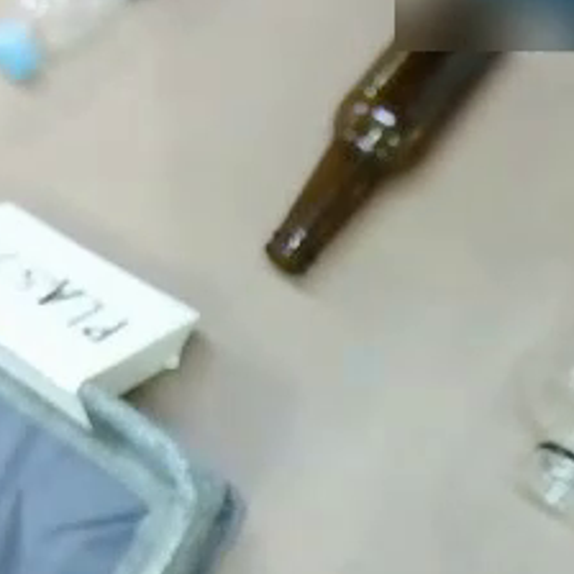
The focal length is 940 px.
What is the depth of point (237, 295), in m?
0.475
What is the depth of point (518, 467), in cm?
46.4
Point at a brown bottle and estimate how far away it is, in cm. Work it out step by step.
Position in the image: (388, 119)
Edge pixels: (337, 120), (401, 171)
Span in the image = sqrt((401 - 337)^2 + (171 - 120)^2) = 82 px
Actual span: about 4.2 cm
Distance from the camera = focal length * actual span / span in the image = 940 * 4.2 / 82 = 48.1 cm
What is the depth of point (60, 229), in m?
0.475
